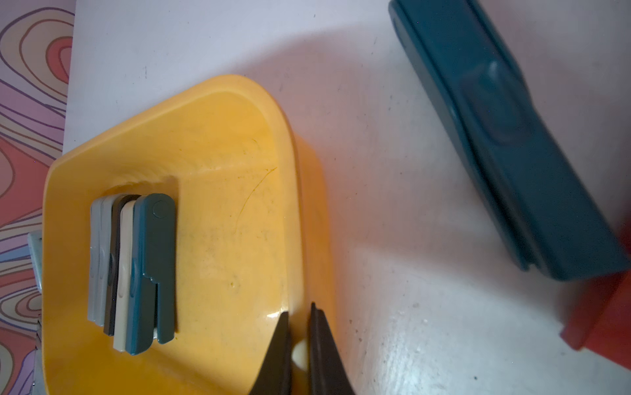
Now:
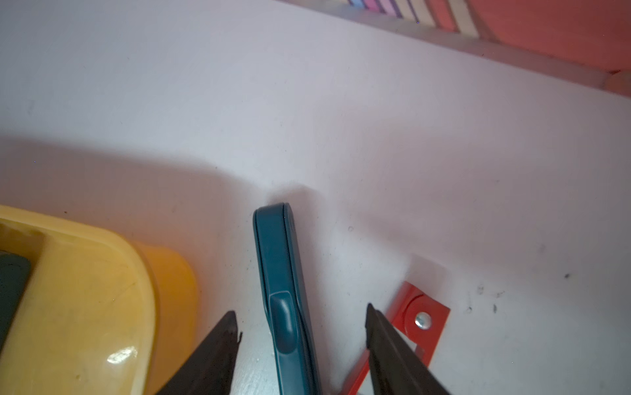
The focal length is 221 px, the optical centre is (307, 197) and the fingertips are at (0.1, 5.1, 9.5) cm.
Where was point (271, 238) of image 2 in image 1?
[432, 4]
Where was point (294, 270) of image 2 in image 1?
[490, 27]
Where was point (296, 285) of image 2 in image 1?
[501, 45]
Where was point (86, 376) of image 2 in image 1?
[238, 282]
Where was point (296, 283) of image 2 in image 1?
[499, 44]
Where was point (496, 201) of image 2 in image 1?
out of view
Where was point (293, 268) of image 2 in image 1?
[488, 26]
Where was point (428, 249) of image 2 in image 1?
out of view
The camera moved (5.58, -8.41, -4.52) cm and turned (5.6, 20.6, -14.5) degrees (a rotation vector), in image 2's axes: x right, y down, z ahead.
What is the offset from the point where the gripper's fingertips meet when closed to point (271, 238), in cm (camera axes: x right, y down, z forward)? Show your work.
Same point in image 1: (432, 4)
Lens distortion: small
Corrected for the turn = (432, 4) rotated by (-5.6, -20.6, 14.5) degrees = (369, 83)
Disparity in y = 83 - 238 = -155 px
Pixels from centre = 83 - 197 = -114 px
Depth = (focal length × move down - pixels from centre × move ahead) / disparity = (221 × (-8.41) - (-114) × (-4.52)) / (-155) = (-1858.61 - 515.28) / (-155) = -2373.89 / (-155) = 15.3 cm
Right of the camera ≈ -2.5 cm
Down from the camera ≈ 2.7 cm
Offset = (right, down, depth) - fingertips = (-2.5, 2.7, 15.3) - (0.1, 5.1, 9.5) = (-2.6, -2.4, 5.8) cm
Between the fingers? no
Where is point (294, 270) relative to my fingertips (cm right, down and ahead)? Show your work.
Same point in image 1: (490, 27)
Lens distortion: small
Corrected for the turn = (490, 27) rotated by (-5.6, -20.6, 14.5) degrees = (402, 117)
Disparity in y = 117 - 270 = -153 px
Pixels from centre = 117 - 197 = -80 px
Depth = (focal length × move down - pixels from centre × move ahead) / disparity = (221 × (-8.41) - (-80) × (-4.52)) / (-153) = (-1858.61 - 361.6) / (-153) = -2220.21 / (-153) = 14.5 cm
Right of the camera ≈ -0.9 cm
Down from the camera ≈ 4.5 cm
Offset = (right, down, depth) - fingertips = (-0.9, 4.5, 14.5) - (0.1, 5.1, 9.5) = (-1.0, -0.6, 5.0) cm
Between the fingers? no
